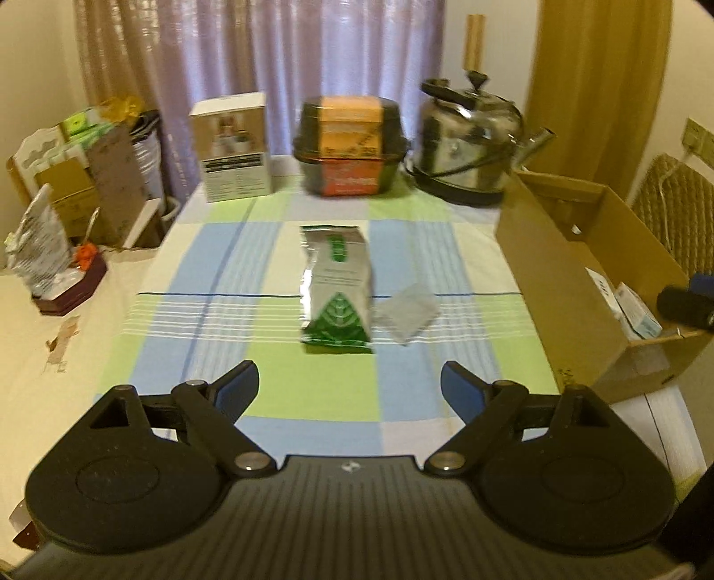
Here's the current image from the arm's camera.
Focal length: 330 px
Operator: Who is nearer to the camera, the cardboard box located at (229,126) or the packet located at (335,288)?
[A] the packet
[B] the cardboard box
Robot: A
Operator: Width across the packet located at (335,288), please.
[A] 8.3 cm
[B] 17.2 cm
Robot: A
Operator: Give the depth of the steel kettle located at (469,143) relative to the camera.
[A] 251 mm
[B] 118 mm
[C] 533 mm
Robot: C
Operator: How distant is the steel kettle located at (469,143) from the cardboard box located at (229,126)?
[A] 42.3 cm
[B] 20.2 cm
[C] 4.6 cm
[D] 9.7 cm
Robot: A
